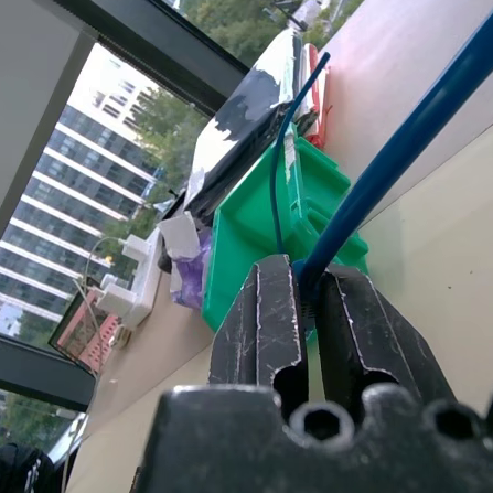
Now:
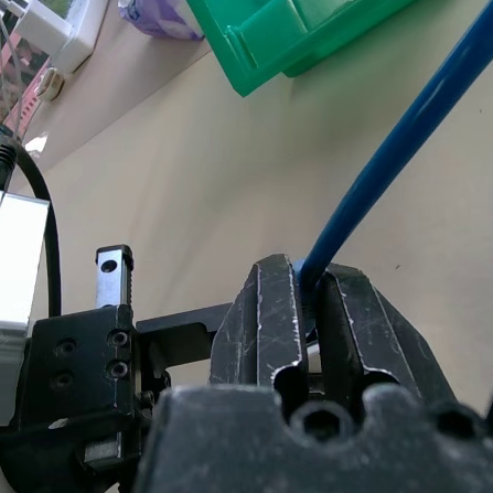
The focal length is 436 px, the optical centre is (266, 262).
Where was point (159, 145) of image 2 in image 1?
hidden
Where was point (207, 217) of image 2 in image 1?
hidden
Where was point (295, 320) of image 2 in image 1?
on the gripper
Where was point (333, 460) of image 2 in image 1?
on the gripper
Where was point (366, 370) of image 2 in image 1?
on the gripper
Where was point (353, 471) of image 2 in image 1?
on the gripper
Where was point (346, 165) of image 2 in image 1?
hidden
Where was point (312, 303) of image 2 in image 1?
on the gripper
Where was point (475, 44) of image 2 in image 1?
on the gripper
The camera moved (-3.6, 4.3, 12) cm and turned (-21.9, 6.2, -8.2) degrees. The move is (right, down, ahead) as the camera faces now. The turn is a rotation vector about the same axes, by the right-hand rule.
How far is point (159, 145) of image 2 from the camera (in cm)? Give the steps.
Match in image 1: hidden, so can't triangulate
Depth ≈ 31.5 cm
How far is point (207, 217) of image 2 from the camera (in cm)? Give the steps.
Match in image 1: hidden, so can't triangulate
Depth ≈ 24.2 cm
